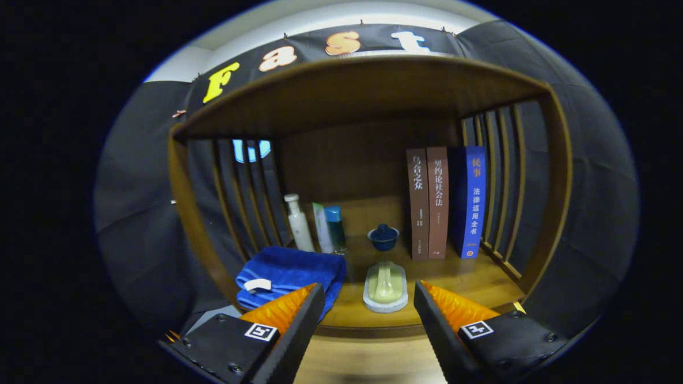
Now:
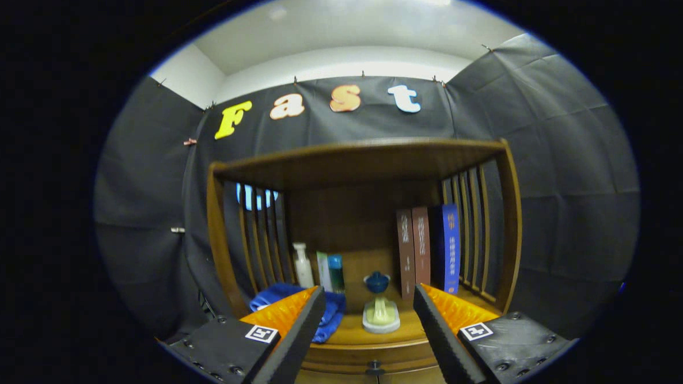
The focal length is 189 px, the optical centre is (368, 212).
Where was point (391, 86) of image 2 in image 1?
[395, 32]
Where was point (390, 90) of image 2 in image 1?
[394, 35]
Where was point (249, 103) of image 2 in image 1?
[236, 64]
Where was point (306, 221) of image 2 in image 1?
[300, 168]
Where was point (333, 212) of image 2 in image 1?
[330, 156]
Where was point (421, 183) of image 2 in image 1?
[437, 121]
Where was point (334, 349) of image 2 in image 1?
[330, 330]
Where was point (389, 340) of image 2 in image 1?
[392, 322]
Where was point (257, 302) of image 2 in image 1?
[243, 276]
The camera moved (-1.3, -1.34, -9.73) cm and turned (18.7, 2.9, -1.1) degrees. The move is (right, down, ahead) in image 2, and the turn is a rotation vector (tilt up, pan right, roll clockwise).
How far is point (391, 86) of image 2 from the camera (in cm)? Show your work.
In image 1: (395, 32)
Lens distortion: too large to triangulate
Estimated depth ≈ 103.0 cm
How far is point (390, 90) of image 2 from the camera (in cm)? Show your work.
In image 1: (394, 35)
Lens distortion: too large to triangulate
Estimated depth ≈ 102.8 cm
